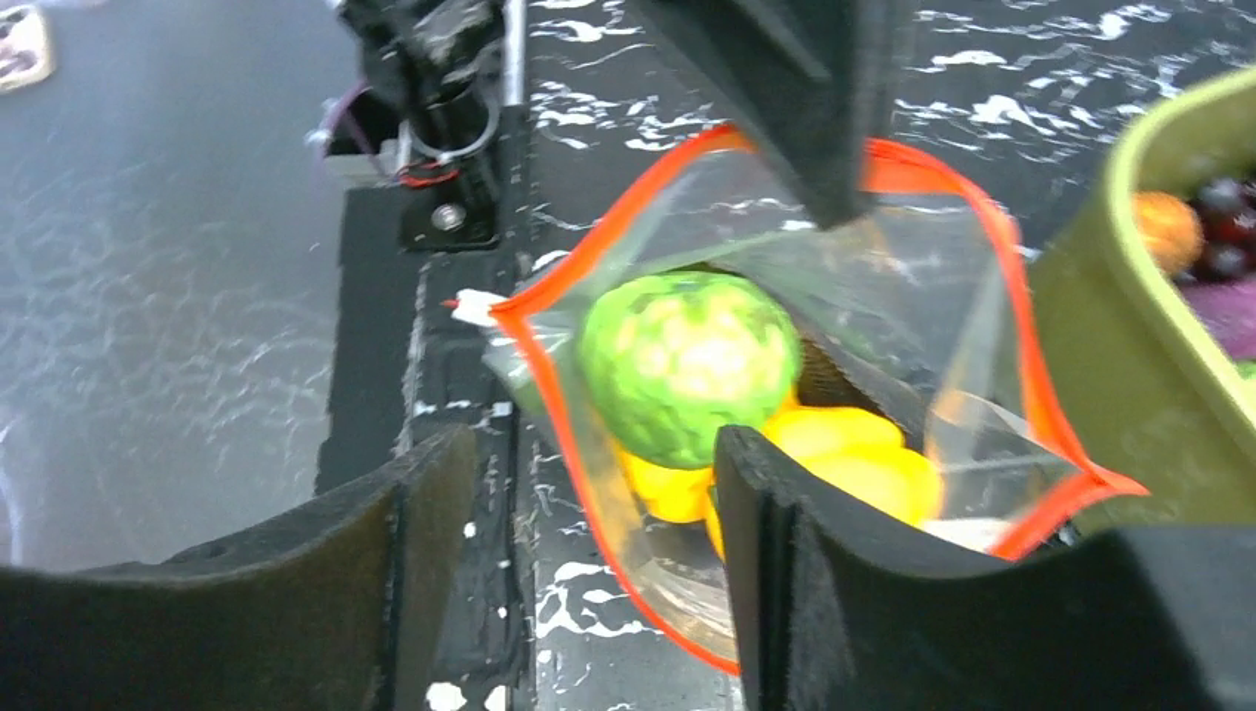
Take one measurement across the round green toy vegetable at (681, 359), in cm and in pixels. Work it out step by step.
Physical span ≈ 6.8 cm
Endpoints: (605, 419), (766, 294)
Span in the image = √((766 − 605)² + (419 − 294)²) = 204 px
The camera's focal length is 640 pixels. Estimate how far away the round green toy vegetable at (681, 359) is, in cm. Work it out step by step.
Distance = focal length × physical span ÷ span in the image = 640 × 6.8 ÷ 204 = 21.3 cm
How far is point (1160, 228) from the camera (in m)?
0.319
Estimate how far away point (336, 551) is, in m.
0.076
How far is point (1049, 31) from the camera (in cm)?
51.2
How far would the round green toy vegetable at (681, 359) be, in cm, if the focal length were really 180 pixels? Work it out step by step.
Distance = focal length × physical span ÷ span in the image = 180 × 6.8 ÷ 204 = 6.0 cm
